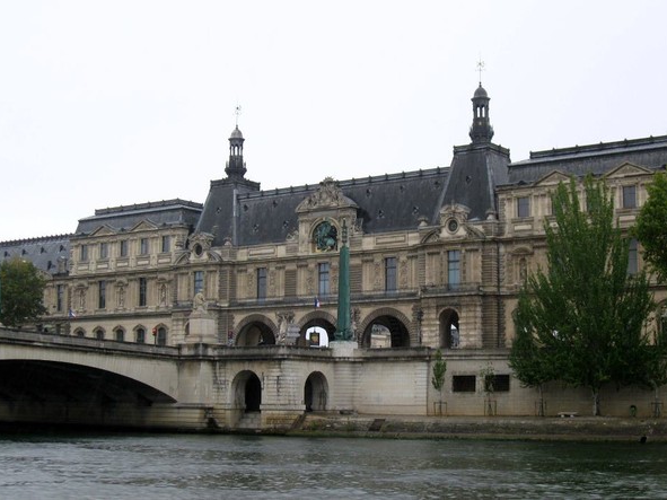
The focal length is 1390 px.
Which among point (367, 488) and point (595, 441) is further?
point (595, 441)

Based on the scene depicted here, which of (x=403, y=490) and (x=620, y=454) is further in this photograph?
(x=620, y=454)

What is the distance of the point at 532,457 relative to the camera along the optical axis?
6574 centimetres

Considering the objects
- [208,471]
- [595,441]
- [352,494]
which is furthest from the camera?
[595,441]

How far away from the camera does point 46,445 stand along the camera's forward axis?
252 feet

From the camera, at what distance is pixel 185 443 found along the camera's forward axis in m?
79.7

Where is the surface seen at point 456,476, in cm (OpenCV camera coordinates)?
(502, 926, 5653)

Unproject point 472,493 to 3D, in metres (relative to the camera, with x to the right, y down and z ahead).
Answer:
(5.08, 8.92, 50.65)

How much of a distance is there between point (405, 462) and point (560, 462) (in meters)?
7.04

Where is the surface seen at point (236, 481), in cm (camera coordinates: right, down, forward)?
(-388, 925, 5541)

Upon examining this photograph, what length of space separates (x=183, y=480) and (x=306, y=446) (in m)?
20.2

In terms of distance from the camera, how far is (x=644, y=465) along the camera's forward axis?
60452mm

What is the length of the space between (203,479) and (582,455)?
20.2 meters

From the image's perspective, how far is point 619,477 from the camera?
55517 millimetres

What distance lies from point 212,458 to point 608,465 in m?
19.0

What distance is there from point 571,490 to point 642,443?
24411 mm

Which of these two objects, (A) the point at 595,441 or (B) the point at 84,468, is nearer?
(B) the point at 84,468

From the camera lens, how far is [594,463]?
62236mm

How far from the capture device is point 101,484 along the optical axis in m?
54.1

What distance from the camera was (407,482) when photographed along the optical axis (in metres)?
54.6

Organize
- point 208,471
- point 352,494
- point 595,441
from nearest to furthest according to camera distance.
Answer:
point 352,494, point 208,471, point 595,441

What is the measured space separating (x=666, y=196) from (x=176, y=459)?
107ft

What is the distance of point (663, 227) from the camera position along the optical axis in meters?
79.4
